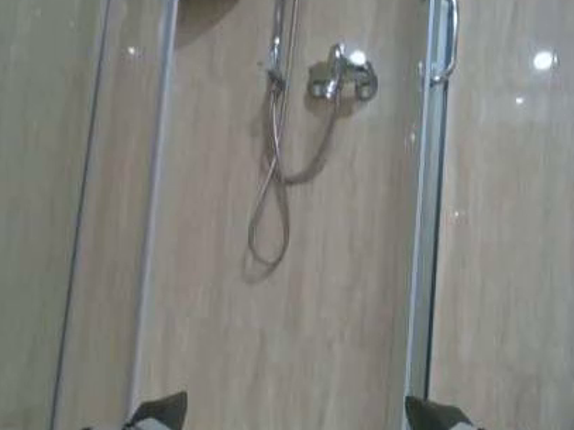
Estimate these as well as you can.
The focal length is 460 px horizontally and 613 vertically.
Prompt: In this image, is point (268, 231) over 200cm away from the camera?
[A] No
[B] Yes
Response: A

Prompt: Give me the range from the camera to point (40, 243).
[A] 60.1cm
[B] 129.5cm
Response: A

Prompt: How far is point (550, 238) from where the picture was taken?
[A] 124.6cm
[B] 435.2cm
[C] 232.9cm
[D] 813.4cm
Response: A

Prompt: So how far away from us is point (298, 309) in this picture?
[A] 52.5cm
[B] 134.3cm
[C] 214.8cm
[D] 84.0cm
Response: B

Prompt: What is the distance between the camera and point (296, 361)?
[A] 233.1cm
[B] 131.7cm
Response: B

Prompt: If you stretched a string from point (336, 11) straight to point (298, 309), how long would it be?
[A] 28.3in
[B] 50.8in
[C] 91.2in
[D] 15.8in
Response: A

